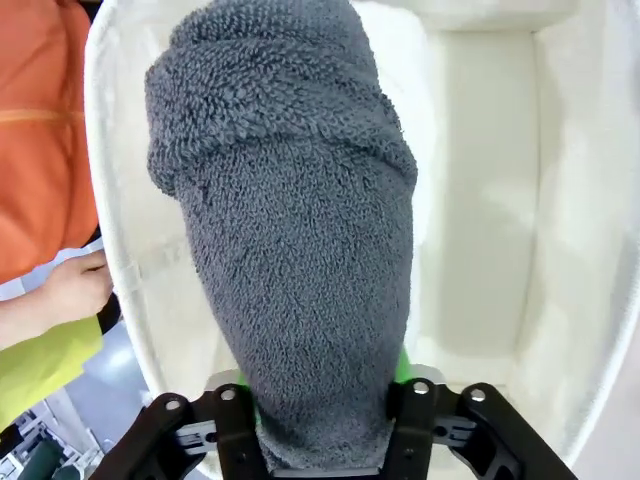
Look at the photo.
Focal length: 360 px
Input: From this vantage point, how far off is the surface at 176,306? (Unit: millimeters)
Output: 195
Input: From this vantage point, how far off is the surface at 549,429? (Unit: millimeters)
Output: 142
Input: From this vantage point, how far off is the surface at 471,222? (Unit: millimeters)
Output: 223
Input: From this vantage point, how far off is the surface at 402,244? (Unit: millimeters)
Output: 98
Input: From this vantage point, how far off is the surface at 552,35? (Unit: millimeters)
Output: 141
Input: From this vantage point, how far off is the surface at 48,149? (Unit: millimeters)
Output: 311
